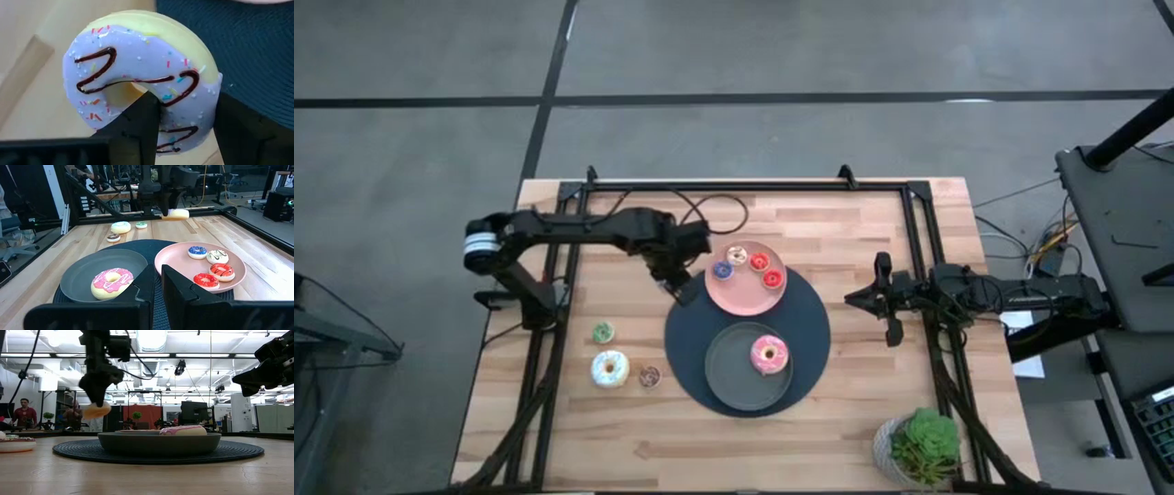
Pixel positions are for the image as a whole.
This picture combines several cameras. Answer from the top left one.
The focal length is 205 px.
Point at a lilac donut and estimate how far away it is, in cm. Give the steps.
Position in the image: (142, 83)
Endpoints: (69, 47), (215, 107)
Span in the image = sqrt((215 - 69)^2 + (107 - 47)^2) = 158 px
Physical span: about 7.0 cm
Depth = focal length * physical span / span in the image = 205 * 7.0 / 158 = 9.1 cm
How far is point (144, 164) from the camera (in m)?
0.066
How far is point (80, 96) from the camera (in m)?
0.096
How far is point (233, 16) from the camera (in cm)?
18.7
